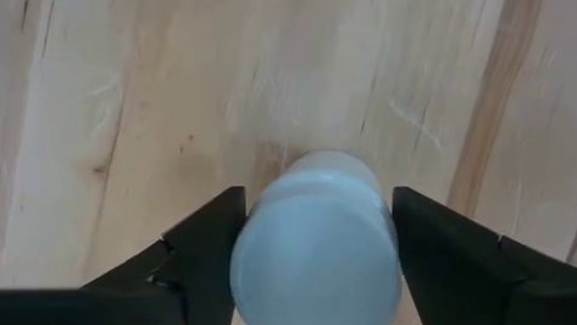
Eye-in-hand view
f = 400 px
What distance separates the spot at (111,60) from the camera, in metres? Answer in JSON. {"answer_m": 0.160}
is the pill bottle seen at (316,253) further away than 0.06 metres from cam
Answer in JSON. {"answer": true}
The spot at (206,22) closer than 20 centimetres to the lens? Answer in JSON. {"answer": true}
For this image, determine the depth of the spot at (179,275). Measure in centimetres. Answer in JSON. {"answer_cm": 6.2}
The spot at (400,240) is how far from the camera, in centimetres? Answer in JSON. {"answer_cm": 10.0}
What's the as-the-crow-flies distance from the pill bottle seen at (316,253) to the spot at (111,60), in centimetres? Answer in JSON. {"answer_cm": 12.5}
